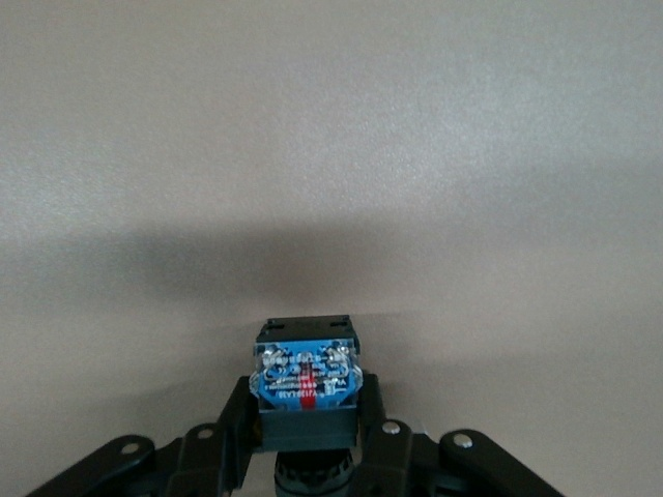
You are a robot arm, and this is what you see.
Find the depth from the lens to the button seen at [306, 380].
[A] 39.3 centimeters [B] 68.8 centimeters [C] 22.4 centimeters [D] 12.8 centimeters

D

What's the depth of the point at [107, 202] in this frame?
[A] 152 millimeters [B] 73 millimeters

A

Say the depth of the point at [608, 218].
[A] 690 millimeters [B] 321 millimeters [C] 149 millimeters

C

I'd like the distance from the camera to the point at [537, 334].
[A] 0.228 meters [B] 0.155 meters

B

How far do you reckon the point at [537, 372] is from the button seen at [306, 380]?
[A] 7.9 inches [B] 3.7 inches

B

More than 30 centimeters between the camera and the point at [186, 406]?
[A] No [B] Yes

A

